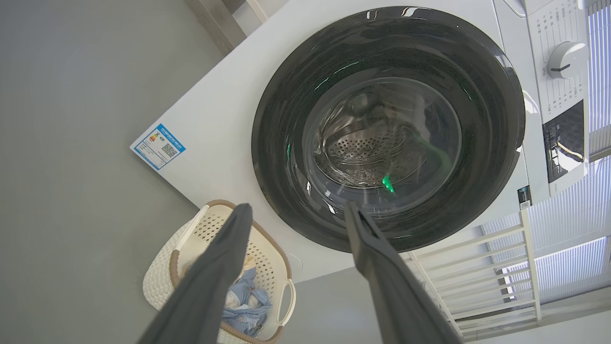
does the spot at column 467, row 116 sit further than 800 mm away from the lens no
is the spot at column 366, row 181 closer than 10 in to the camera no
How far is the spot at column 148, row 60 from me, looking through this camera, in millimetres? 645 mm
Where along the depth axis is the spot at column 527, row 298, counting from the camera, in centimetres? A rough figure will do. 177 cm
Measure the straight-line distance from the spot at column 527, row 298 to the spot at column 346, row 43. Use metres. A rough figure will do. 2.54 m
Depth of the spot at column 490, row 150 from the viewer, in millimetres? 387 mm
